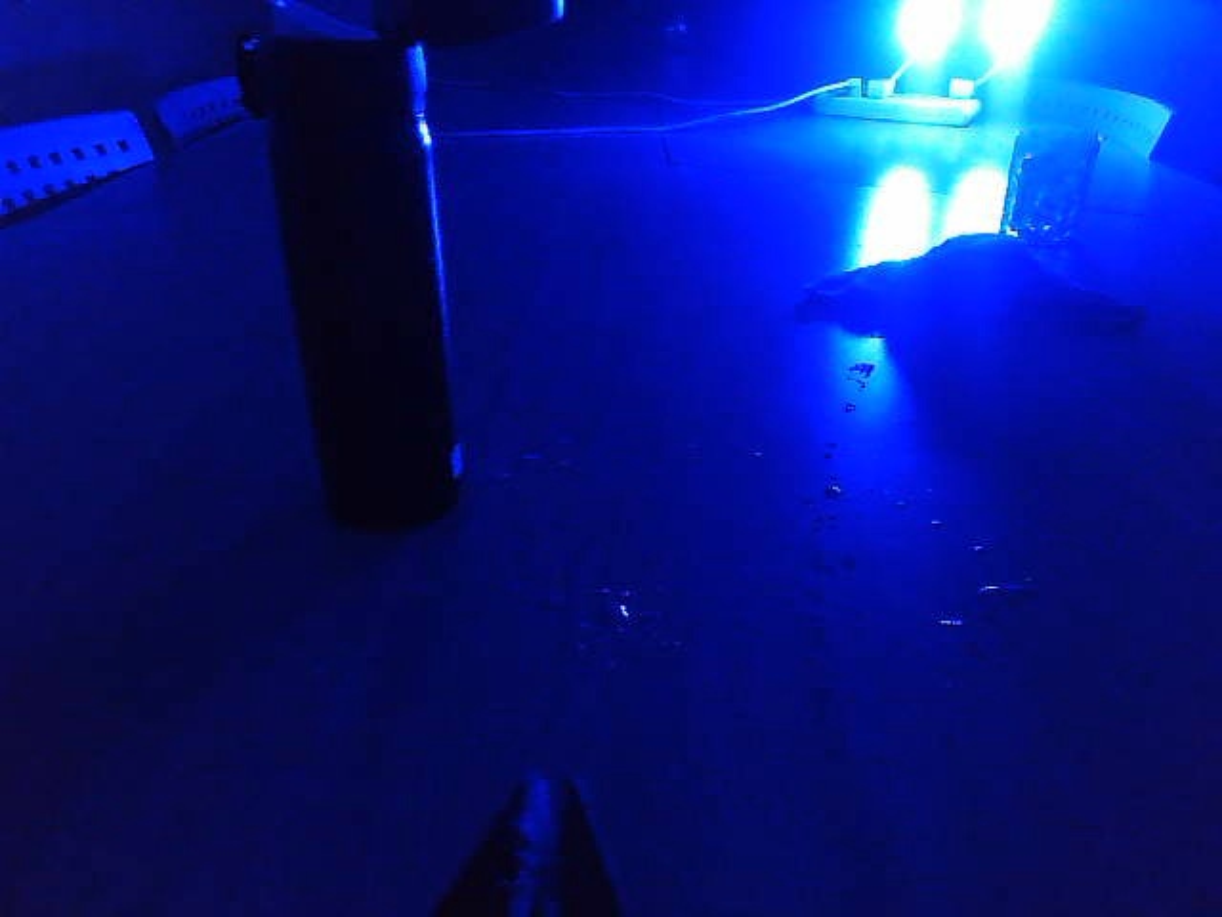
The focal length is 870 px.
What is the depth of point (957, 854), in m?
0.26
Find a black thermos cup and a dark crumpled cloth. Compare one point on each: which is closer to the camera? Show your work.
Black thermos cup: pixel (363, 287), depth ≈ 35.0 cm
Dark crumpled cloth: pixel (957, 277), depth ≈ 70.4 cm
Comparison: 35.0 < 70.4
Closer: black thermos cup
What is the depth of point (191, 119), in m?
1.42
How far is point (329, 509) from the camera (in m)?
0.42
